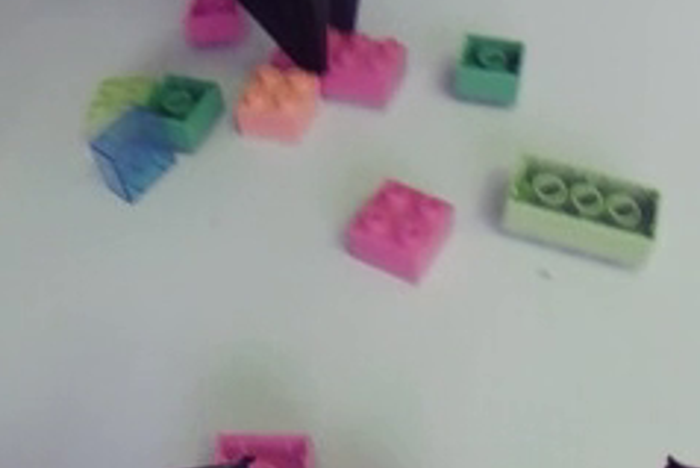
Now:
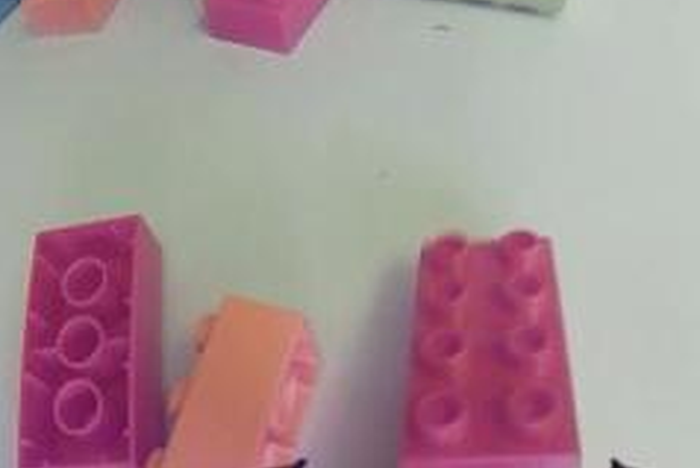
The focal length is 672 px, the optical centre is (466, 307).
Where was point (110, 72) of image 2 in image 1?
[261, 272]
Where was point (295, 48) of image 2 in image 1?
[422, 280]
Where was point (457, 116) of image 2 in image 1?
[551, 360]
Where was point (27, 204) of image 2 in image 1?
[192, 386]
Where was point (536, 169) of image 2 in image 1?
[608, 411]
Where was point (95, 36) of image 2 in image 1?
[244, 231]
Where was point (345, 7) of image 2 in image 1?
[464, 242]
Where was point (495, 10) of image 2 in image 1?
[587, 259]
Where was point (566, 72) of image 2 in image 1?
[638, 322]
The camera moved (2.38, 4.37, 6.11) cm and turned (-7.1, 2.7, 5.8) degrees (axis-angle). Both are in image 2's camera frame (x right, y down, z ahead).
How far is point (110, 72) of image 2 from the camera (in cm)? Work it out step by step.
In image 1: (261, 272)
Lens distortion: too large to triangulate
Estimated depth ~ 19.9 cm
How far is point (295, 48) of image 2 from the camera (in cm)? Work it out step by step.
In image 1: (422, 280)
Lens distortion: too large to triangulate
Estimated depth ~ 20.6 cm
